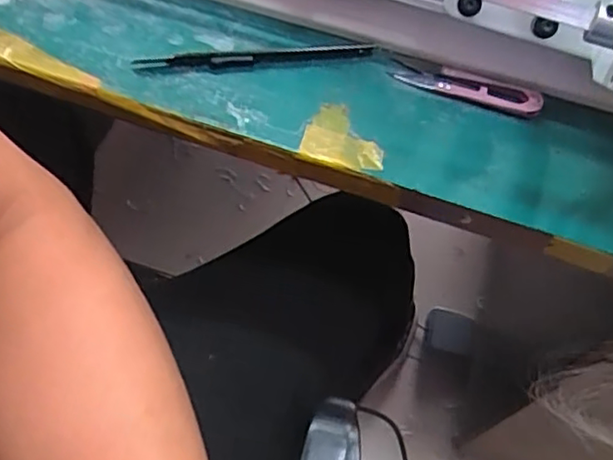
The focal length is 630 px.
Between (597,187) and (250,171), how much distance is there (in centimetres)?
87.4

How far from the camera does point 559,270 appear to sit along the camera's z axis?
3.298 feet

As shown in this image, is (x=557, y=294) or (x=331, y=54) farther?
(x=557, y=294)

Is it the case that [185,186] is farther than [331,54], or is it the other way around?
[185,186]

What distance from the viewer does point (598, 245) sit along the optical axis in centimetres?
36.9

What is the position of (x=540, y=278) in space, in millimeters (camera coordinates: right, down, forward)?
(391, 80, 1034)

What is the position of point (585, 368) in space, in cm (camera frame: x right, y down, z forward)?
(23.5, 11.6, 52.1)

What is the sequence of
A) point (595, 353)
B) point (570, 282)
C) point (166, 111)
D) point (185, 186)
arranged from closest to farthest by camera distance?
point (166, 111)
point (595, 353)
point (570, 282)
point (185, 186)

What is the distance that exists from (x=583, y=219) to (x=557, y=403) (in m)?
0.251

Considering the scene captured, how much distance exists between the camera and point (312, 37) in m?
0.431

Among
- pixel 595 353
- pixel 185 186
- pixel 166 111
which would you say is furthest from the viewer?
pixel 185 186

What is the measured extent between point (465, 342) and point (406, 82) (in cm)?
73.7

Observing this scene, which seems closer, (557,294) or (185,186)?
(557,294)

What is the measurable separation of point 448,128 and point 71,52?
25.4cm

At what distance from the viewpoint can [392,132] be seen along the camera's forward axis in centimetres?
39.7

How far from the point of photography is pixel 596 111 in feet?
1.350

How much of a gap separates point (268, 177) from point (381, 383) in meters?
0.435

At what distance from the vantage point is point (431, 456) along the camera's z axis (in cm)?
101.0

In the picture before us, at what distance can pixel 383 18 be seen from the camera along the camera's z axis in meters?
0.415

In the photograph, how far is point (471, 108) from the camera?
0.412 metres

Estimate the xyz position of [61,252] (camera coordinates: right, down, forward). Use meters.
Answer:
(-0.104, 0.009, 0.271)

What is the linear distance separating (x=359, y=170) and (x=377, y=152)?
0.054 feet

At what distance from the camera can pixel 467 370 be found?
1.042 meters
